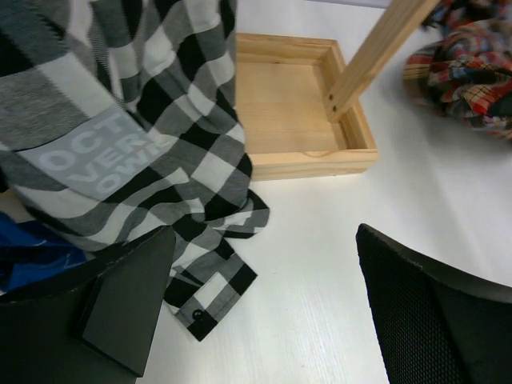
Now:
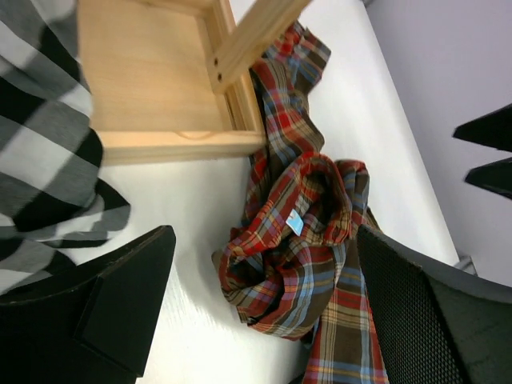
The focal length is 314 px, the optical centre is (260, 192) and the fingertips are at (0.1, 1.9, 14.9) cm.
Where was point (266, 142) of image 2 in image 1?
[378, 158]
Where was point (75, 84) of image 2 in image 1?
[235, 123]
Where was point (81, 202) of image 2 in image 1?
[238, 203]
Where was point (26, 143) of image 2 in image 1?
[209, 162]
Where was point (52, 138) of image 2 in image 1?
[223, 158]
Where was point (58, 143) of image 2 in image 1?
[226, 161]
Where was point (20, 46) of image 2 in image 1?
[206, 102]
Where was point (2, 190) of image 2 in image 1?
[195, 192]
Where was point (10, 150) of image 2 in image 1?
[201, 166]
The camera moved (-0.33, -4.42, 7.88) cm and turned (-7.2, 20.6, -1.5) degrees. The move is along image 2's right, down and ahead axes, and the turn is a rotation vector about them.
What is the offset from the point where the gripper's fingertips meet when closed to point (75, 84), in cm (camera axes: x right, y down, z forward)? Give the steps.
Same point in image 1: (235, 123)
Lens distortion: small, but the shift is too small to rely on once the turn is undone
Estimated depth ≈ 27.7 cm
Right of the camera ≈ -16.5 cm
Down from the camera ≈ -9.7 cm
Offset = (right, down, depth) - fingertips = (-16.5, -9.7, 27.7) - (0.1, 1.9, 14.9) = (-16.6, -11.6, 12.8) cm
Between the fingers? no
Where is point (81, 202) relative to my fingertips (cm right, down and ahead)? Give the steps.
Same point in image 1: (238, 203)
Lens distortion: small
Without the rotation = (238, 203) rotated by (7.2, -20.6, 1.5) degrees = (116, 160)
Disparity in y = 160 - 202 = -42 px
Pixels from centre = 160 - 192 = -32 px
Depth = (focal length * move down - pixels from centre * move ahead) / disparity = (314 * (-4.42) - (-32) * 7.88) / (-42) = (-1387.88 - (-252.16)) / (-42) = -1135.72 / (-42) = 27.0 cm
Right of the camera ≈ -15.5 cm
Down from the camera ≈ 0.9 cm
Offset = (right, down, depth) - fingertips = (-15.5, 0.9, 27.0) - (0.1, 1.9, 14.9) = (-15.6, -1.0, 12.1) cm
Between the fingers? no
